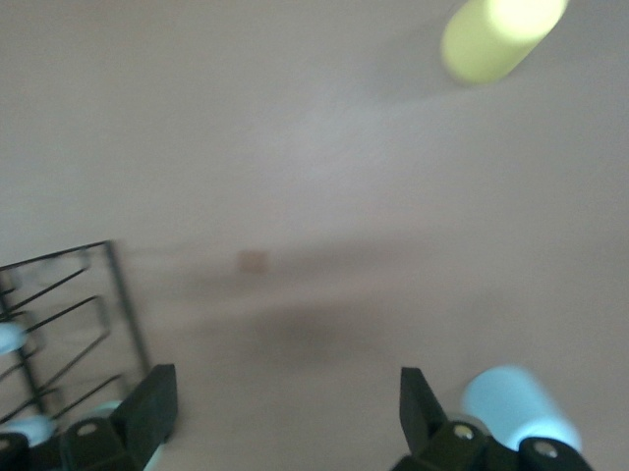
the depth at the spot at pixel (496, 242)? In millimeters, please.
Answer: Approx. 379 mm.
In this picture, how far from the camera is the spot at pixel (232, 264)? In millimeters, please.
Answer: Approx. 390 mm.
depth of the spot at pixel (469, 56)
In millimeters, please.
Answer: Approx. 322 mm.
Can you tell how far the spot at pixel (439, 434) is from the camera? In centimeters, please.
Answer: Approx. 10.5 cm.
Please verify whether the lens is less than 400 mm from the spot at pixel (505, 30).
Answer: Yes.
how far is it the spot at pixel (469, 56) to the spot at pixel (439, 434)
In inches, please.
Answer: Approx. 12.5 in.
